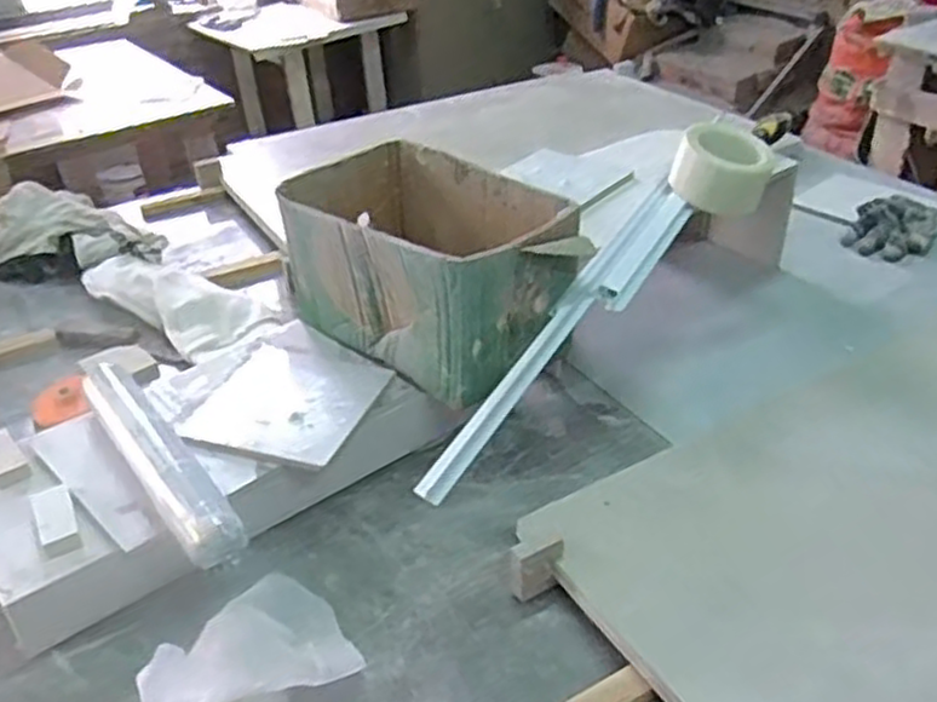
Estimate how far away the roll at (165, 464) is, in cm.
73.3
